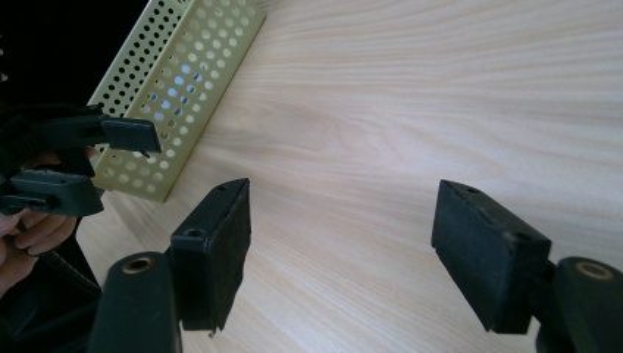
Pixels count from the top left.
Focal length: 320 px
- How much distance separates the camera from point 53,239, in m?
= 0.249
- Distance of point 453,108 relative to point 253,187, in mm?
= 170
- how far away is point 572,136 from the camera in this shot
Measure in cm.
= 14.5
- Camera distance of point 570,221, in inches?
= 5.3
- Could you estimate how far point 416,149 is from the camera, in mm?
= 193
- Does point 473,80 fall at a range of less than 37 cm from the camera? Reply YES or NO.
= YES
